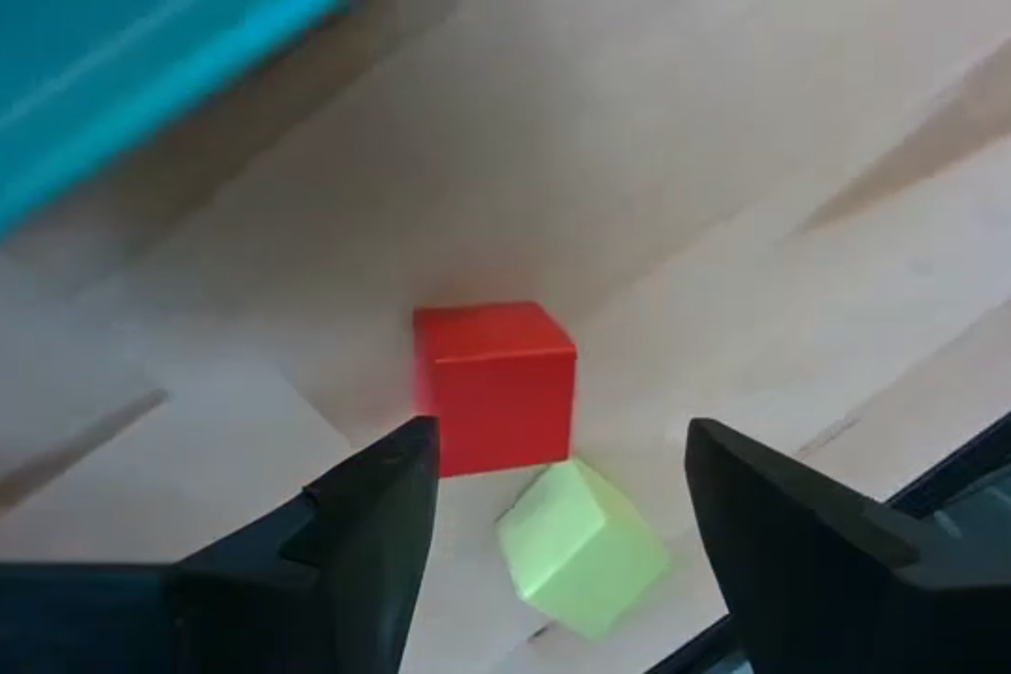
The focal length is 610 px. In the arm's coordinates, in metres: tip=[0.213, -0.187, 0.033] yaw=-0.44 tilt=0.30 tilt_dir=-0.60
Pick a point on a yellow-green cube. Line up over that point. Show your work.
Yellow-green cube: at (581, 549)
Spot straight below the gripper: (538, 396)
Error right in the image ≈ 0.010 m
Error up in the image ≈ -0.043 m
Image right, in the arm's axes = (cos(yaw), sin(yaw)) = (cos(-0.44), sin(-0.44)) = (0.905, -0.426)
Image up, in the arm's axes = (-sin(yaw), cos(yaw)) = (0.426, 0.905)
Move = error right * image right + error up * image up = 0.010 * (0.905, -0.426) + (-0.043) * (0.426, 0.905) = (-0.009, -0.043) m
Target = tip + move = (0.213, -0.187) + (-0.009, -0.043) = (0.204, -0.230) m
Distance to move = sqrt((-0.009)^2 + (-0.043)^2) = 0.044 m
Lined up before moving (within 0.02 m)? 0.044 >= 0.02, so no
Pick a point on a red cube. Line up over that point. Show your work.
Red cube: at (493, 382)
Spot straight below the gripper: (538, 396)
Error right in the image ≈ -0.010 m
Error up in the image ≈ 0.004 m
Image right, in the arm's axes = (cos(yaw), sin(yaw)) = (cos(-0.44), sin(-0.44)) = (0.905, -0.426)
Image up, in the arm's axes = (-sin(yaw), cos(yaw)) = (0.426, 0.905)
Move = error right * image right + error up * image up = -0.010 * (0.905, -0.426) + 0.004 * (0.426, 0.905) = (-0.007, 0.008) m
Target = tip + move = (0.213, -0.187) + (-0.007, 0.008) = (0.206, -0.179) m
Distance to move = sqrt((-0.007)^2 + 0.008^2) = 0.011 m
Lined up before moving (within 0.02 m)? 0.011 < 0.02, so yes
